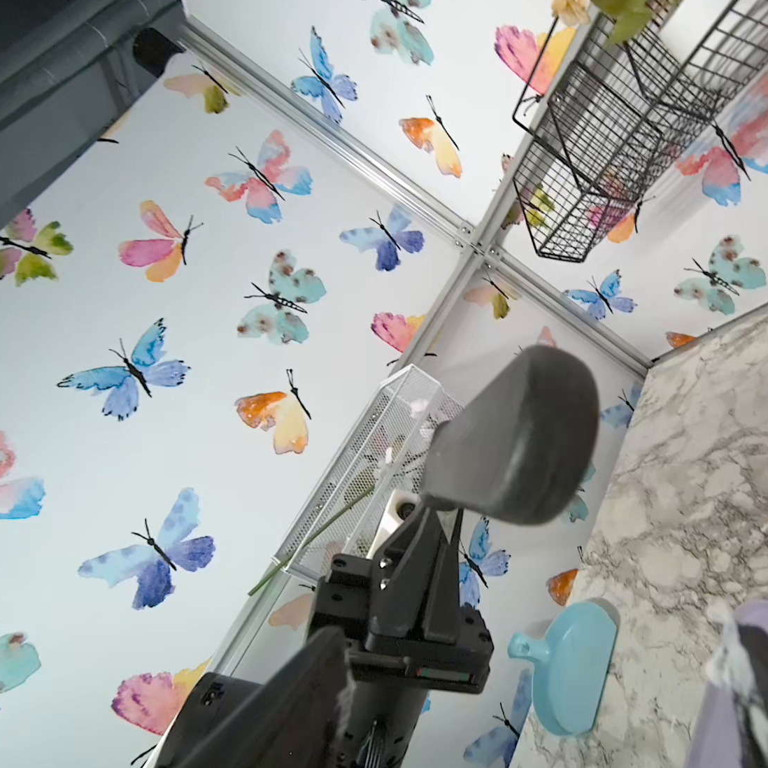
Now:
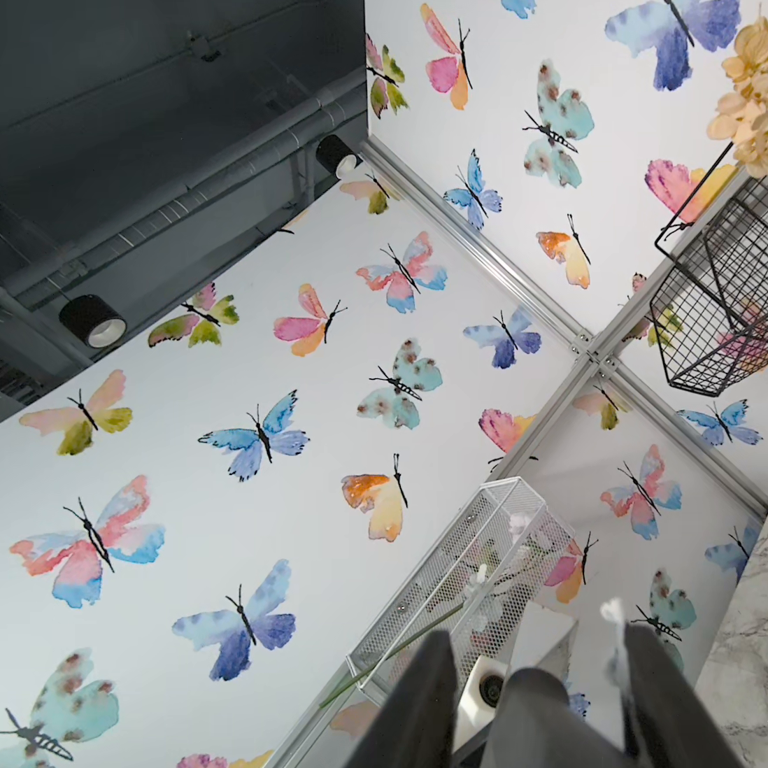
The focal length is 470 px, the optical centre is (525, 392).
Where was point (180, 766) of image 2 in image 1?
[121, 688]
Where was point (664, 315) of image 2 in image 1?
[535, 196]
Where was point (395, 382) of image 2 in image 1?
[274, 298]
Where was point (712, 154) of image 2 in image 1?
[549, 16]
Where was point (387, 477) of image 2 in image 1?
[283, 393]
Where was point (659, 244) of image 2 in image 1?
[518, 119]
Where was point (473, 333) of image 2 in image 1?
[350, 238]
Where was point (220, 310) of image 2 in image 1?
[46, 239]
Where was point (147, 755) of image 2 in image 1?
[84, 686]
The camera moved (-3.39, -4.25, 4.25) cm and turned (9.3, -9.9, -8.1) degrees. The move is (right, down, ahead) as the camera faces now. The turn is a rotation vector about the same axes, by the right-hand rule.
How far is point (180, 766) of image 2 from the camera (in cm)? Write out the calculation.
Match in image 1: (121, 688)
Lens distortion: small, but non-square pixels can throw off triangulation
Depth ≈ 53.3 cm
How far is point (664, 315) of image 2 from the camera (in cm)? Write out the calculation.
Match in image 1: (535, 196)
Lens distortion: small, but non-square pixels can throw off triangulation
Depth ≈ 71.5 cm
